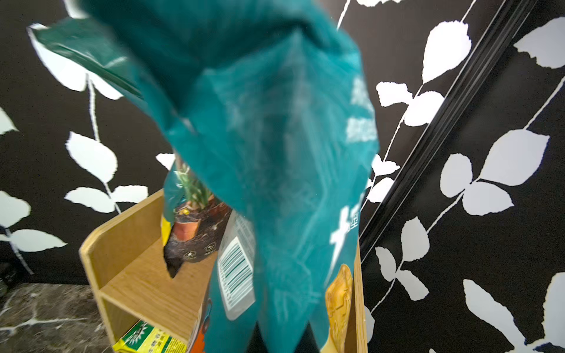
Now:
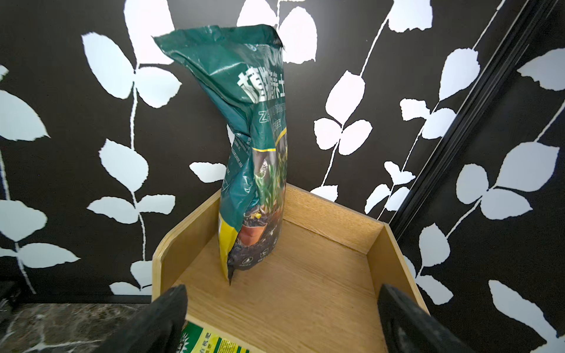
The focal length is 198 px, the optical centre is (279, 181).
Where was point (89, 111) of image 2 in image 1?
[50, 105]
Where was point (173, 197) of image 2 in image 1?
[145, 187]
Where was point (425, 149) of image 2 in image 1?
[409, 137]
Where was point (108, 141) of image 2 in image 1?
[72, 134]
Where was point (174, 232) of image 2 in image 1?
[106, 226]
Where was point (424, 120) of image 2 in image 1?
[406, 105]
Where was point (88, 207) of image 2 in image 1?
[66, 197]
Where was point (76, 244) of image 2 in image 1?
[61, 230]
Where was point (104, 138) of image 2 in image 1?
[68, 131]
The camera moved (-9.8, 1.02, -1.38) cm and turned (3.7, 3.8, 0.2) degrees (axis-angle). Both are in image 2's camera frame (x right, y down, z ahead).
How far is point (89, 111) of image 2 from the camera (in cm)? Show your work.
Match in image 1: (50, 105)
Lens distortion: small
Without the rotation = (50, 105) rotated by (-3.7, -3.8, -0.2) degrees = (23, 115)
Disparity in x = 23 - 89 = -66 px
Pixels from centre = 23 - 279 = -256 px
Depth = (focal length * move right - pixels from centre * move ahead) / disparity = (198 * (-9.8) - (-256) * (-1.38)) / (-66) = (-1940.4 - 353.28) / (-66) = -2293.68 / (-66) = 34.8 cm
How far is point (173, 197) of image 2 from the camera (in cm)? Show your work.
Match in image 1: (145, 187)
Lens distortion: small
Without the rotation = (145, 187) rotated by (-3.7, -3.8, -0.2) degrees = (124, 201)
Disparity in x = 124 - 173 = -49 px
Pixels from centre = 124 - 279 = -155 px
Depth = (focal length * move right - pixels from centre * move ahead) / disparity = (198 * (-9.8) - (-155) * (-1.38)) / (-49) = (-1940.4 - 213.9) / (-49) = -2154.3 / (-49) = 44.0 cm
